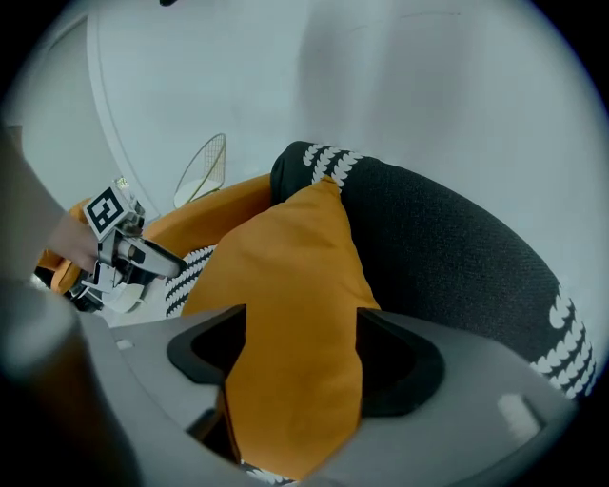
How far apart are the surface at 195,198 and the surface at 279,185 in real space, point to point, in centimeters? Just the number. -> 59.8
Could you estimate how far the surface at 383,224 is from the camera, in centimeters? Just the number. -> 26.0
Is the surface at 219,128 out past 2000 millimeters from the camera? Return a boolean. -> False
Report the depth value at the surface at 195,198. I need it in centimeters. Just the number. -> 73.4
